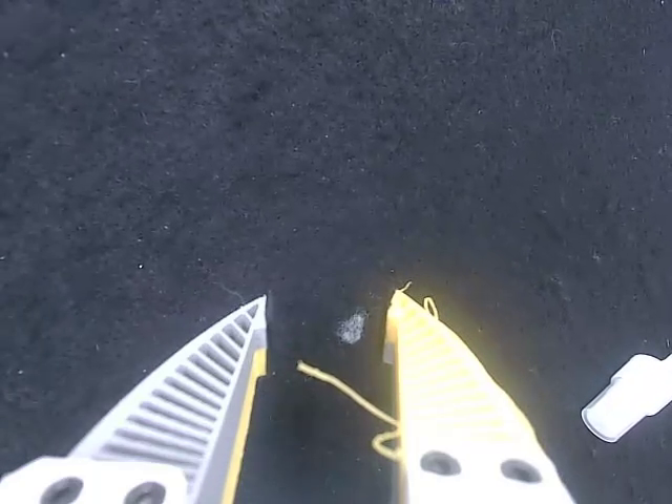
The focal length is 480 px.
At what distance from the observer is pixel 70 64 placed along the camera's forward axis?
149 millimetres

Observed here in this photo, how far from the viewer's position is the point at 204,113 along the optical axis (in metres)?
0.163

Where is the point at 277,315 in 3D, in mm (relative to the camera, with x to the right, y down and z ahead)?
(-16, 25, 166)

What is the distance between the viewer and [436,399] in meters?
0.097

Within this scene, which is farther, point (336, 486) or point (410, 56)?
point (410, 56)

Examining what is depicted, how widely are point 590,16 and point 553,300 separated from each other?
142 mm

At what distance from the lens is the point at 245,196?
0.543ft

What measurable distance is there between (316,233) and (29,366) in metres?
0.098

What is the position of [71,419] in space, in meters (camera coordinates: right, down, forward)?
(-0.075, 0.052, 0.142)

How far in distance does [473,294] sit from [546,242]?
46mm

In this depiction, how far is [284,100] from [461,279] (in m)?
0.099

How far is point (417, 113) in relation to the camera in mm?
194

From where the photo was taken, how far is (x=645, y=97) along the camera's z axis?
24.2 centimetres

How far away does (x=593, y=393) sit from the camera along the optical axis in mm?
213

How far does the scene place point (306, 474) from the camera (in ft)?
0.542

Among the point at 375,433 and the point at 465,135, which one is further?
the point at 465,135

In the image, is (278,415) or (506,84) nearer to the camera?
(278,415)
